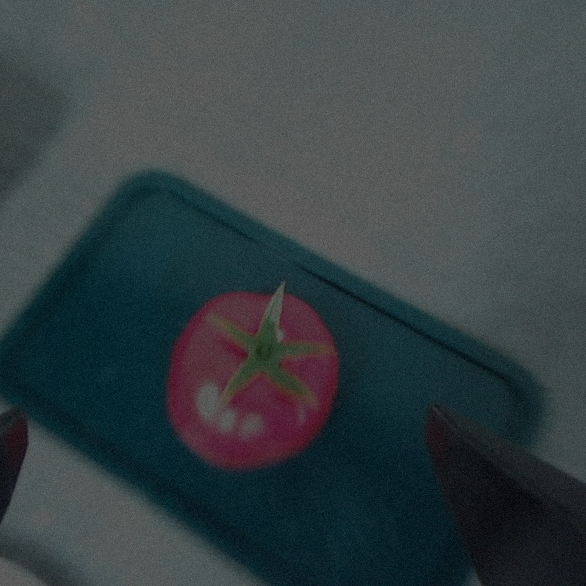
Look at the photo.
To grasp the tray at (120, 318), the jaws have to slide left.
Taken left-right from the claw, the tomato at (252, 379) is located 1 cm to the right.
